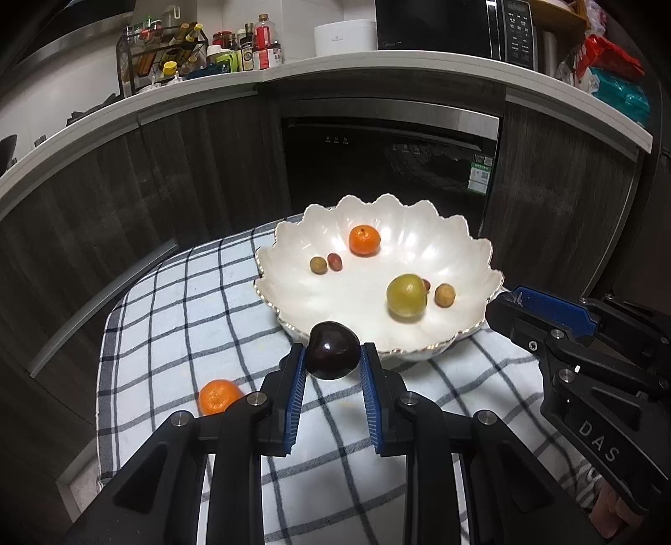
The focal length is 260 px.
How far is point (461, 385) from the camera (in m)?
0.22
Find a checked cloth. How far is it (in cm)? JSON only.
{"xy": [192, 324], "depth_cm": 30.0}
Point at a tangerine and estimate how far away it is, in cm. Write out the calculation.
Position in the image: (364, 237)
Endpoints: (348, 240), (380, 240)
Apparent size = 380 - 348 = 32 px
Physical size: about 4.6 cm
Depth = focal length * physical size / apparent size = 260 * 4.6 / 32 = 37.4 cm
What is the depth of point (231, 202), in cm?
69.0
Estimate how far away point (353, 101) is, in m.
0.49
